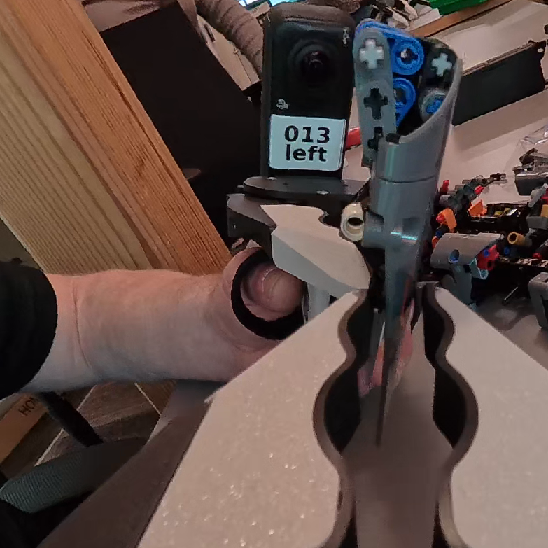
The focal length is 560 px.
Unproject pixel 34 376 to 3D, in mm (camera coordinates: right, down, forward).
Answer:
(-180, 88, 497)

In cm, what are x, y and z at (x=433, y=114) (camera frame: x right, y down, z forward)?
(3.4, -3.2, 11.7)

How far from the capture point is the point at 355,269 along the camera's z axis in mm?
190

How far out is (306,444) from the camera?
0.084 metres

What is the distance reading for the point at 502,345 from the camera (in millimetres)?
100

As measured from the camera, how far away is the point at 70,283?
524mm

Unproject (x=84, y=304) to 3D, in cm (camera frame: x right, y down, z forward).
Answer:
(-14.1, 3.0, 49.6)

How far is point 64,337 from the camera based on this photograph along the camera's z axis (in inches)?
19.55

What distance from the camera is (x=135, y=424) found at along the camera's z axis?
215.3cm

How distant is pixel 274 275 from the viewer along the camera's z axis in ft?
0.821

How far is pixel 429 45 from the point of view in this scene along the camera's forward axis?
123 mm

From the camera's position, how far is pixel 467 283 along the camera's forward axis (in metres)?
0.332
